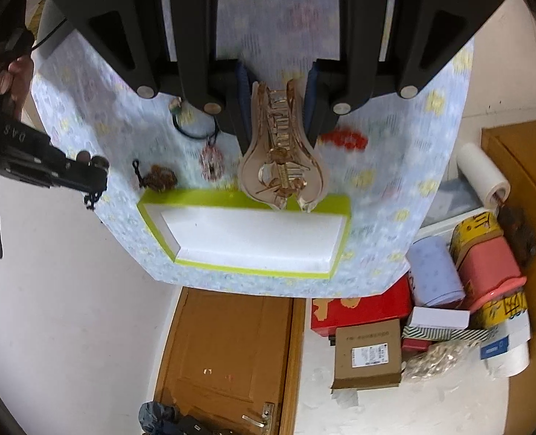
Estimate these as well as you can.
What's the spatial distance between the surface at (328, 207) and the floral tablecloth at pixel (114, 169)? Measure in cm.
30.3 cm.

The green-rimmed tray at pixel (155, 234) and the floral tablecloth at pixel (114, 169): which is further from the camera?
The green-rimmed tray.

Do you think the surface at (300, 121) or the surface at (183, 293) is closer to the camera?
The surface at (300, 121).

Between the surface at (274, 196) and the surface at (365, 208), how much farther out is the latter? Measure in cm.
13.8 cm.

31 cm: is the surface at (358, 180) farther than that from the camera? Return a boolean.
False

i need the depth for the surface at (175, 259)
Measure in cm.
38.0 cm.

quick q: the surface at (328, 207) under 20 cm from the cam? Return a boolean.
False

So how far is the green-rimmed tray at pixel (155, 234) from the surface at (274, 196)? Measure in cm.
26.9 cm.

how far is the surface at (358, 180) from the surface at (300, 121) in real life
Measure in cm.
15.5 cm.

